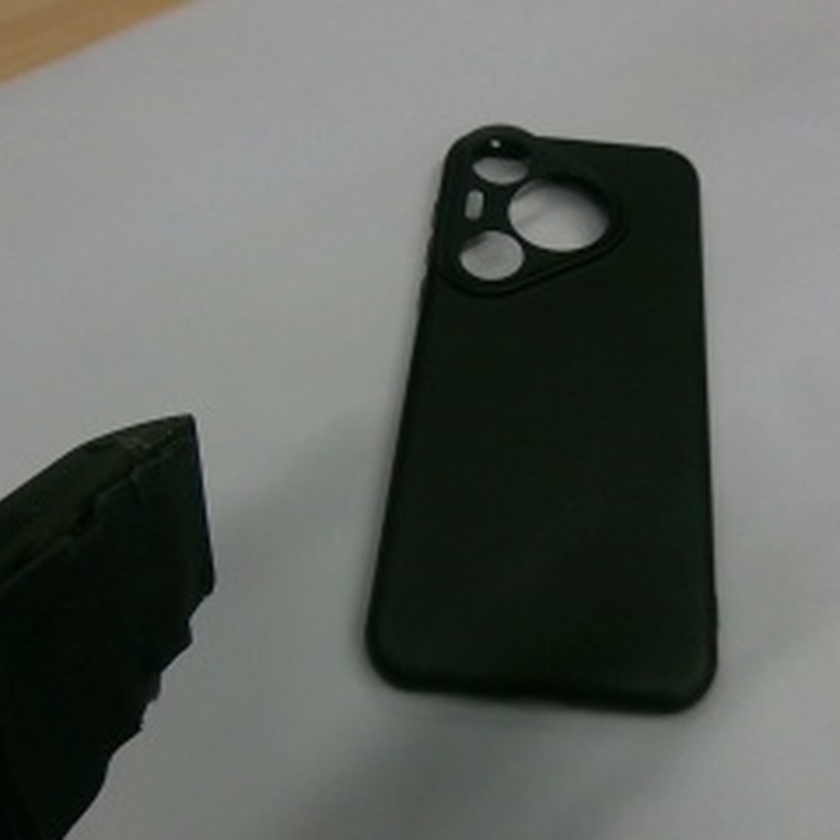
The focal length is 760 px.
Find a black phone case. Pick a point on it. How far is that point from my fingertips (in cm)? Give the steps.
Where the fingertips would meet: at (572, 471), depth ≈ 11.4 cm
Black phone case: at (547, 547), depth ≈ 17.5 cm
Forward = object depth − fingertip depth = 17.5 − 11.4 = 6.1 cm
Right of the fingertips ≈ 0.0 cm
Down from the fingertips ≈ 2.2 cm
Distance = √(forward² + right² + down²) = √(6.1² + 0.0² + 2.2²) = 6.5 cm
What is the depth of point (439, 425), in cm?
18.8
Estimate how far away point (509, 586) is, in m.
0.171
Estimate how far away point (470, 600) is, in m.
0.169
